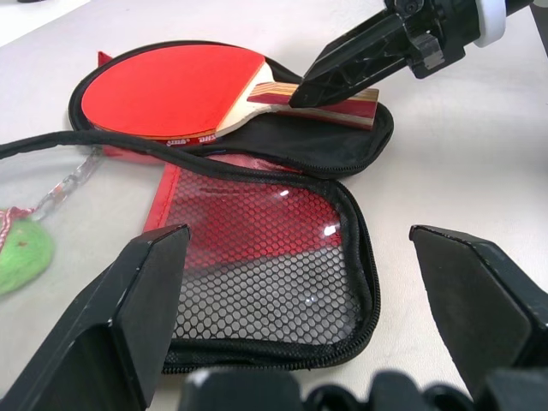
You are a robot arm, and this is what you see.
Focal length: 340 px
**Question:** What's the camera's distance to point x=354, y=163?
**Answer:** It's about 21.0 centimeters away.

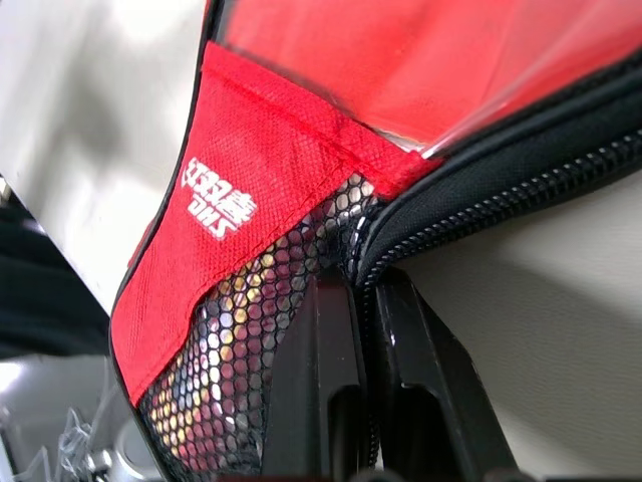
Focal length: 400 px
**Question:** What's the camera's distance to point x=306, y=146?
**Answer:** It's about 9.7 centimeters away.

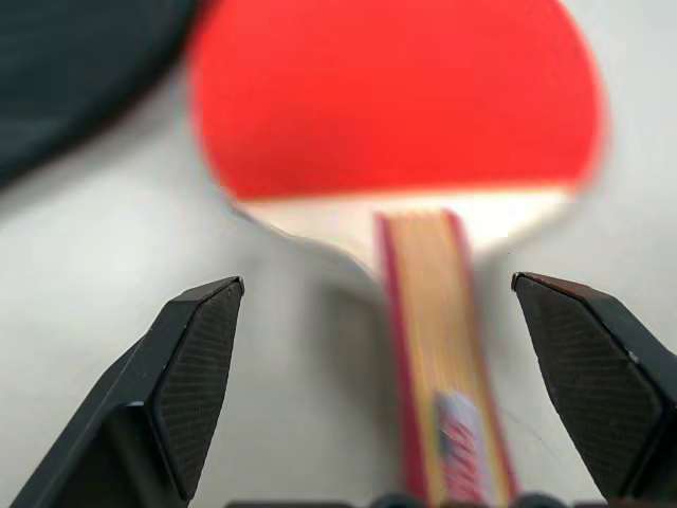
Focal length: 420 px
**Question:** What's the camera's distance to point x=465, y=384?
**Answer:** It's about 11.0 centimeters away.

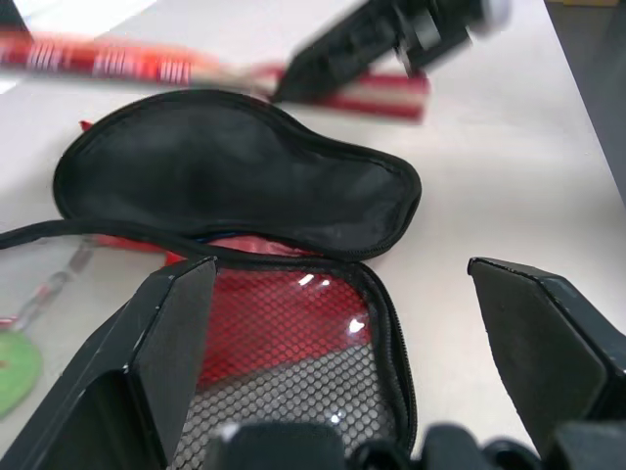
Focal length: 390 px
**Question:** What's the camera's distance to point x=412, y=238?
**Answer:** It's about 22.8 centimeters away.

